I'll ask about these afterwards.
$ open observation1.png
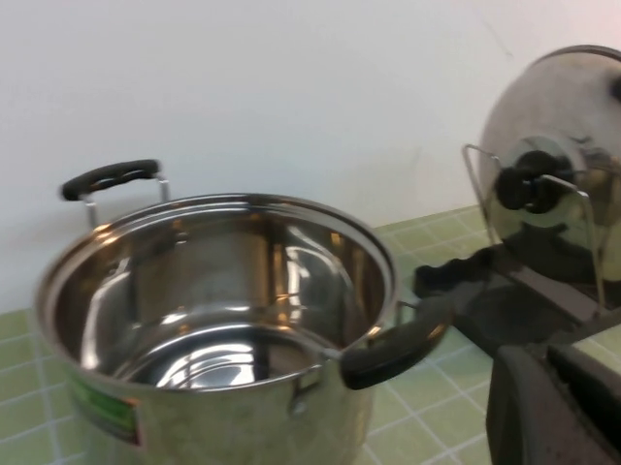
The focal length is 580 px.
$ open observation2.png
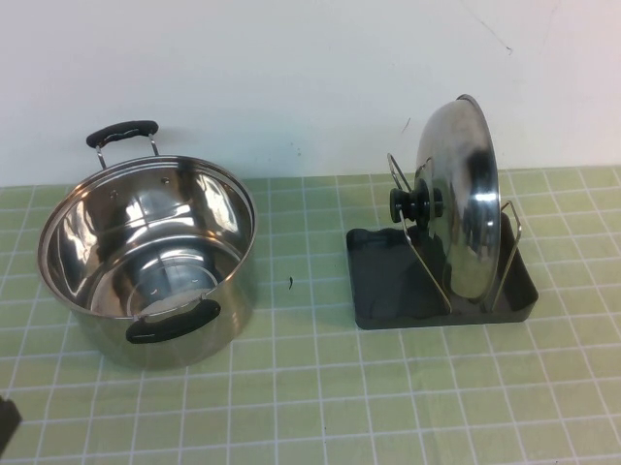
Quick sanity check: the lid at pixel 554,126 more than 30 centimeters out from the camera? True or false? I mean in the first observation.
True

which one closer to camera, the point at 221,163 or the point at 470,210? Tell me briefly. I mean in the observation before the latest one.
Looks like the point at 221,163.

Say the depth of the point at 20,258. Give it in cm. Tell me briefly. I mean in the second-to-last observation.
Somewhere near 57.9 centimeters.

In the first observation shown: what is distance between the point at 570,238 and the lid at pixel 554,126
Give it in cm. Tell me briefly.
About 10.5 centimeters, straight-line.

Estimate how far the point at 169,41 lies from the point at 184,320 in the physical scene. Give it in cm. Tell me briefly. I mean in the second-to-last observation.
Best guess: 25.7 centimeters.

